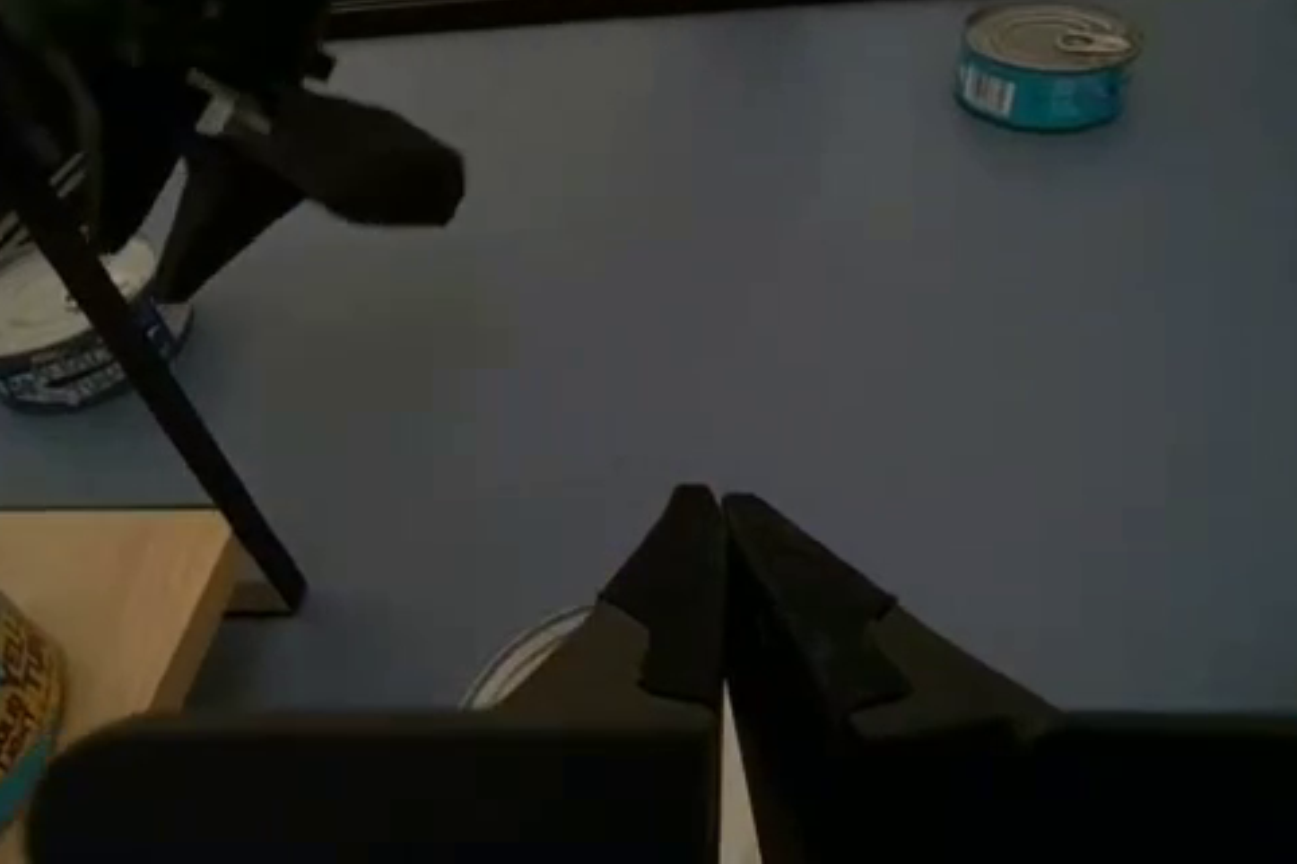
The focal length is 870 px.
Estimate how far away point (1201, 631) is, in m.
0.240
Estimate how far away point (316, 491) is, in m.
0.306
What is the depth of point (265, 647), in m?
0.263
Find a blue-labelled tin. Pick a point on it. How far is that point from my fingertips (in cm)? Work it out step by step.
Where the fingertips would meet: at (735, 539), depth ~ 11.0 cm
Blue-labelled tin: at (1045, 52), depth ~ 42.4 cm
Ahead = object depth - fingertip depth = 42.4 - 11.0 = 31.4 cm
Right of the fingertips ~ 18.1 cm
Down from the fingertips ~ -18.3 cm
Straight-line distance = sqrt(ahead**2 + right**2 + down**2) = sqrt(31.4**2 + 18.1**2 + (-18.3)**2) = 40.6 cm
